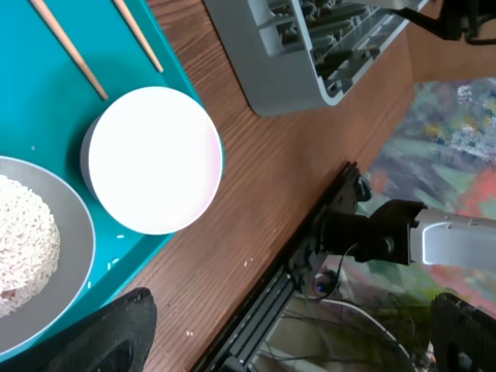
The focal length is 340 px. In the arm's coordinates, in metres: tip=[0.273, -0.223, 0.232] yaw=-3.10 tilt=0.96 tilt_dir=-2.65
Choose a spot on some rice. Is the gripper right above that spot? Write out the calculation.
Rice: at (9, 227)
Spot straight below the gripper: (37, 213)
Offset right in the image ≈ -0.015 m
Offset up in the image ≈ -0.007 m
Image right, in the arm's axes = (cos(yaw), sin(yaw)) = (cos(-3.10), sin(-3.10)) = (-0.999, -0.042)
Image up, in the arm's axes = (-sin(yaw), cos(yaw)) = (0.042, -0.999)
Move = offset right * image right + offset up * image up = -0.015 * (-0.999, -0.042) + (-0.007) * (0.042, -0.999) = (0.015, 0.008) m
Target = tip + move = (0.273, -0.223) + (0.015, 0.008) = (0.288, -0.215) m
Distance to move = sqrt(0.015^2 + 0.008^2) = 0.017 m
Lined up (within 0.02 m)? 0.017 < 0.02, so yes
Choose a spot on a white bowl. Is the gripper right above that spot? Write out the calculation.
White bowl: at (152, 146)
Spot straight below the gripper: (37, 213)
Offset right in the image ≈ 0.089 m
Offset up in the image ≈ 0.050 m
Image right, in the arm's axes = (cos(yaw), sin(yaw)) = (cos(-3.10), sin(-3.10)) = (-0.999, -0.042)
Image up, in the arm's axes = (-sin(yaw), cos(yaw)) = (0.042, -0.999)
Move = offset right * image right + offset up * image up = 0.089 * (-0.999, -0.042) + 0.050 * (0.042, -0.999) = (-0.087, -0.054) m
Target = tip + move = (0.273, -0.223) + (-0.087, -0.054) = (0.186, -0.277) m
Distance to move = sqrt((-0.087)^2 + (-0.054)^2) = 0.102 m
Lined up (within 0.02 m)? 0.102 >= 0.02, so no
